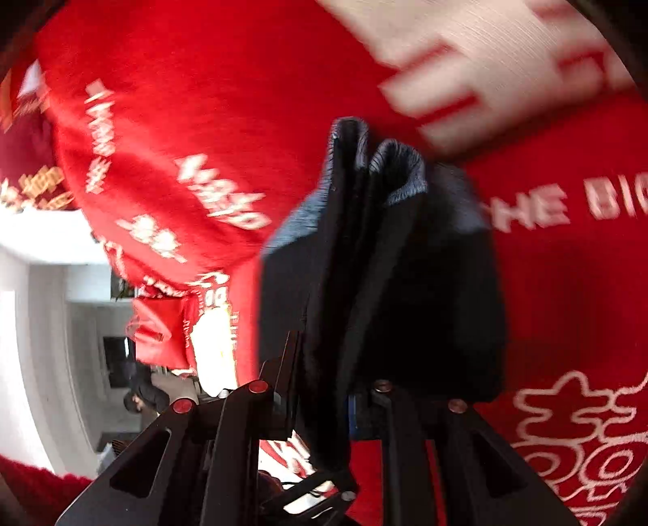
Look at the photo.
### What distance separates the spot at (235, 401) from the camera?
Depth: 3 inches.

### Can you measure the spot at (487, 402) to the spot at (244, 368)?
Roughly 21 inches in a straight line.

### Estimate the distance between the camera and the spot at (244, 368).
Approximately 21 inches.

### In this photo, does the spot at (266, 452) lie less than 40 inches from the point the shot was taken from? (Y/N)
Y.

### Please give distance of the spot at (505, 143) from the spot at (266, 452).
That's roughly 28 inches.

### Answer this for the image: the spot at (231, 302) closer to the camera than the spot at (487, 402)? (Y/N)
N.

### How much distance separates the camera from the spot at (171, 96)?
About 6 inches from the camera.

